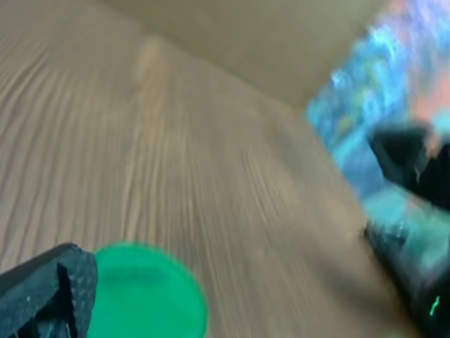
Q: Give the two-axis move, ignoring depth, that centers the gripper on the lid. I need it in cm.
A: left 5.5, down 7.3
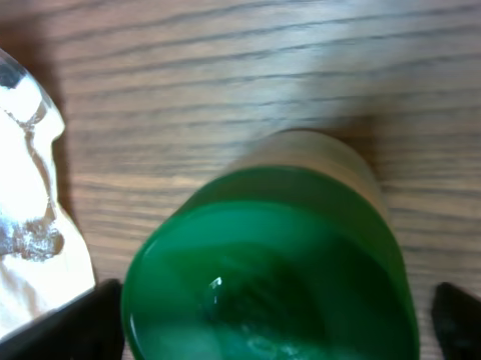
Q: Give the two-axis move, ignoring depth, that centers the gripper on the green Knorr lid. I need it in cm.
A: left 0.4, up 2.5
